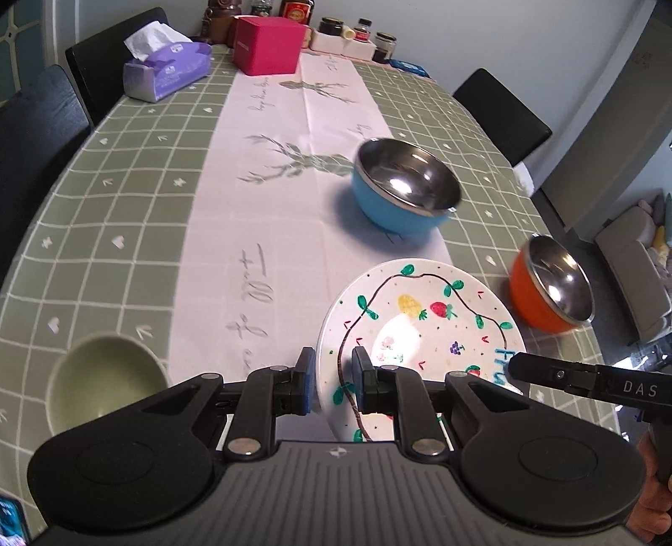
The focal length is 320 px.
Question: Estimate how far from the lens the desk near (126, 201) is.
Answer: Looks like 291 millimetres.

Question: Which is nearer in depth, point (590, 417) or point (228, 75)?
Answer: Going with point (590, 417).

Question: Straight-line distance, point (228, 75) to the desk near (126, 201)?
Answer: Approximately 405 millimetres.

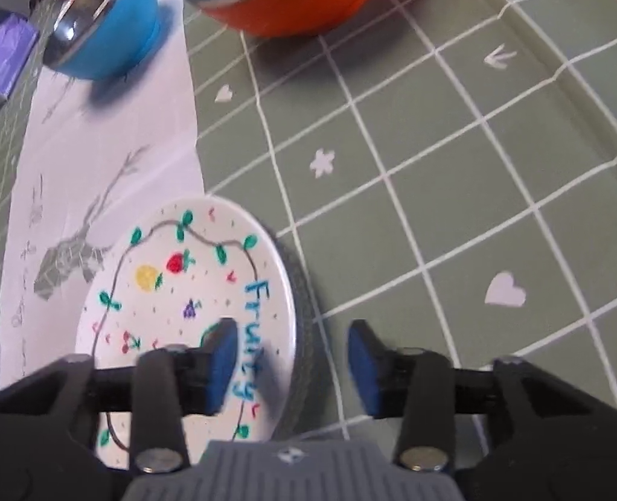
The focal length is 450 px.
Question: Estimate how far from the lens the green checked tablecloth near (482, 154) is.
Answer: Looks like 175 millimetres.

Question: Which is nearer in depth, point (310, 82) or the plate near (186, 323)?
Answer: Going with the plate near (186, 323).

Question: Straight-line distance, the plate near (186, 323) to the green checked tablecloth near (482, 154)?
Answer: Approximately 152 millimetres.

